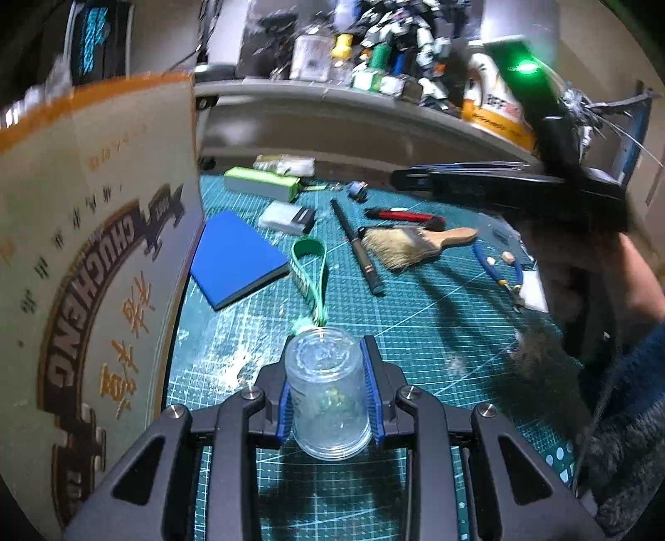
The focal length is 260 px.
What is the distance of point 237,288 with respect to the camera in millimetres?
186

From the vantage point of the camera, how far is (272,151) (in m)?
0.38

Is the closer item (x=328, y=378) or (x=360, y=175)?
(x=328, y=378)

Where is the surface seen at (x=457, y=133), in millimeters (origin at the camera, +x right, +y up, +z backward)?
(186, 216, -303)

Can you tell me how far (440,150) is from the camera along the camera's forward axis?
1.306 feet

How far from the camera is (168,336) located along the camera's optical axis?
14.2 centimetres

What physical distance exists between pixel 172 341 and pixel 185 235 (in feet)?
0.28

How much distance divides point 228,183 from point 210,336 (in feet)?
0.72

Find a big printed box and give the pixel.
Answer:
(83, 271)

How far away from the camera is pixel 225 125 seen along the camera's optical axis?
0.34m

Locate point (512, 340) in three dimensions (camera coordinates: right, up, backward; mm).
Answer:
(172, -58, -196)

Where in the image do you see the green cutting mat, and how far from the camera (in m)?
(416, 333), 0.189 m

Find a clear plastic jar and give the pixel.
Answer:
[328, 395]

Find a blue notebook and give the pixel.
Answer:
(237, 258)

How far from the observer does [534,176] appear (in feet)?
0.29

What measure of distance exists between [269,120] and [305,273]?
1.002ft

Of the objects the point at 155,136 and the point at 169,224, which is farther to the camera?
the point at 169,224

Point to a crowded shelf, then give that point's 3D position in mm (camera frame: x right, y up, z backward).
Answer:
(333, 100), at (2, 228, -271)

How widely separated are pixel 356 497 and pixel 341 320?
0.406ft

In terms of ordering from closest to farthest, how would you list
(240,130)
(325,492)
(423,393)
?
1. (423,393)
2. (325,492)
3. (240,130)

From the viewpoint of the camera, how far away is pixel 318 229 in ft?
0.88

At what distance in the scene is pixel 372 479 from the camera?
11.0 centimetres

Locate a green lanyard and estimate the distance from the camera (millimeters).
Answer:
(310,266), 225 millimeters
